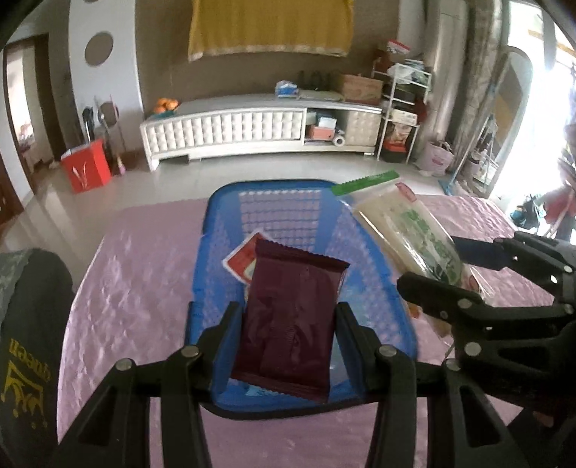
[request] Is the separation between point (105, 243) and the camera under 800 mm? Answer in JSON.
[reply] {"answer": true}
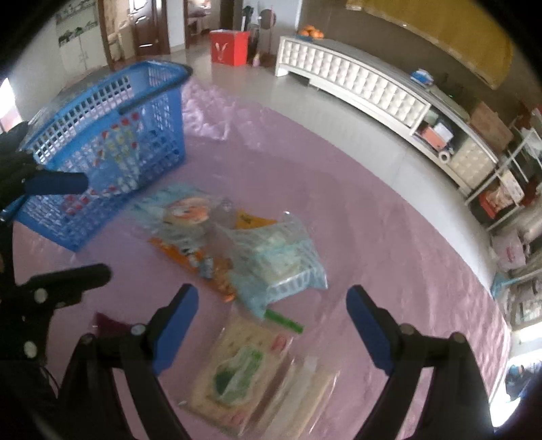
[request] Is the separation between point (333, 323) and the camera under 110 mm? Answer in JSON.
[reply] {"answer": false}
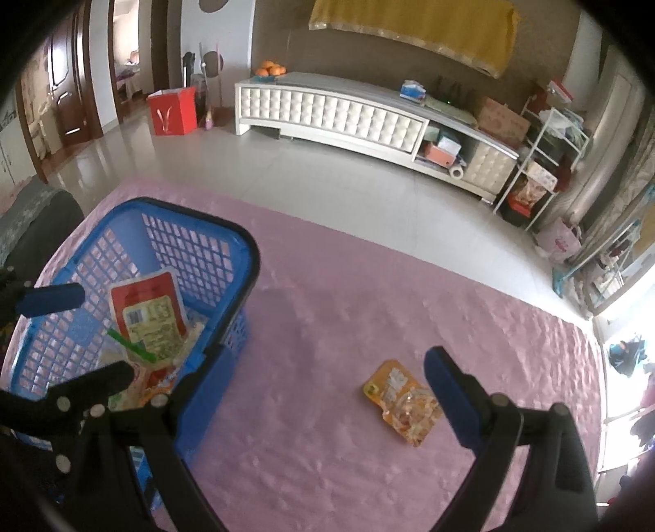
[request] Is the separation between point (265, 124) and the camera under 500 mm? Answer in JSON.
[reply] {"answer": false}
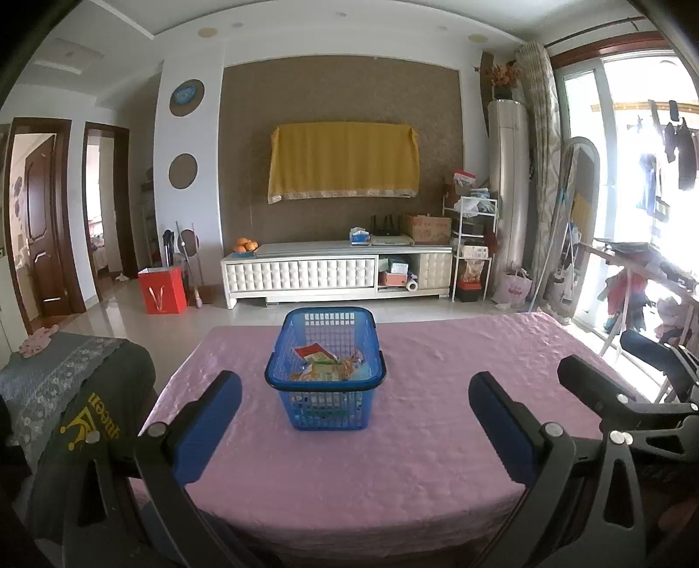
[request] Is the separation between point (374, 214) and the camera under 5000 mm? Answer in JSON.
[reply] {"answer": true}
